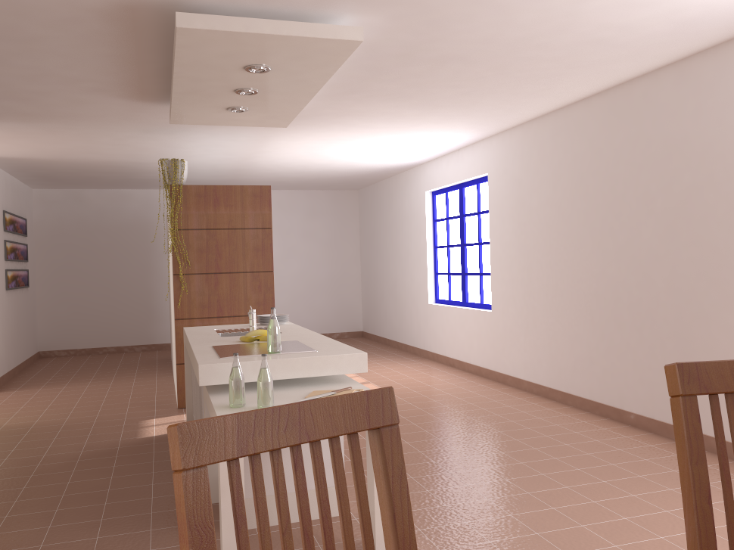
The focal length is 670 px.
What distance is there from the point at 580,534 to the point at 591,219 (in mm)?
2892

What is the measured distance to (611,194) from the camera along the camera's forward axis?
5022 mm

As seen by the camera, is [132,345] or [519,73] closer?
[519,73]

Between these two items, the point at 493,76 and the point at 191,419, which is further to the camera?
the point at 191,419

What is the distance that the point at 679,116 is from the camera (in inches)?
171

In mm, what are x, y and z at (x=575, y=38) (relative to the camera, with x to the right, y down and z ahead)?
(1193, -1355, 3822)

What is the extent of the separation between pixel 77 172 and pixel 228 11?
5962 mm

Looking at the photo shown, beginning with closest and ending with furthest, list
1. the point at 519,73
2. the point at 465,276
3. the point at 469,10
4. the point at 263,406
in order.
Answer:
1. the point at 263,406
2. the point at 469,10
3. the point at 519,73
4. the point at 465,276

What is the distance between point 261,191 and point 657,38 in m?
3.60

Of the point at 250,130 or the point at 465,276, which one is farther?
the point at 465,276

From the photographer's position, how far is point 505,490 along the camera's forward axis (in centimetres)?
361

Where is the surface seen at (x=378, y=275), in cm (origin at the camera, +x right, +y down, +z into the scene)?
(18, 1, 1049)

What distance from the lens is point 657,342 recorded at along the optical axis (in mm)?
4604

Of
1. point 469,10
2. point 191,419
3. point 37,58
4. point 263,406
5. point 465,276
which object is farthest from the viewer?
point 465,276

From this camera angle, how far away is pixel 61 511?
3534mm

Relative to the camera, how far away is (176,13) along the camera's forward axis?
10.1 ft

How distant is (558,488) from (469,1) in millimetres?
2563

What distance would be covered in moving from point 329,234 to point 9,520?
321 inches

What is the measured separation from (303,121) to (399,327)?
4.46 m

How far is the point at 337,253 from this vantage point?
1130 centimetres

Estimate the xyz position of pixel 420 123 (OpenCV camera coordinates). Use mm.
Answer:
(483, -1371, 6066)

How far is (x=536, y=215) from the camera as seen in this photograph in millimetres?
6045

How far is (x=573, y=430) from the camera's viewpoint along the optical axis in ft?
15.8
